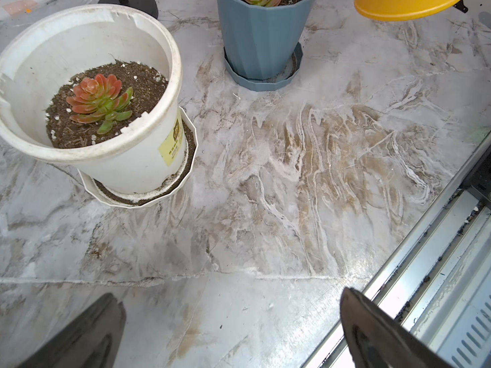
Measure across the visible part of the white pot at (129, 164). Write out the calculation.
Actual size ≈ 16.2 cm
Opposite edges: (65, 165), (130, 8)
Size in pixels = √((130 − 65)² + (165 − 8)²) = 170 px
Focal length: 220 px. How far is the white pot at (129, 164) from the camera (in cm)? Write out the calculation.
Depth = focal length × actual size ÷ size in pixels = 220 × 16.2 ÷ 170 = 21.0 cm
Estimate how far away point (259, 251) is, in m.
0.28
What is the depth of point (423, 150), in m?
0.34
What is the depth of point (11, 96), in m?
0.20
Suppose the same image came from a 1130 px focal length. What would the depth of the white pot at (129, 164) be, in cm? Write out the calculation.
Depth = focal length × actual size ÷ size in pixels = 1130 × 16.2 ÷ 170 = 107.7 cm
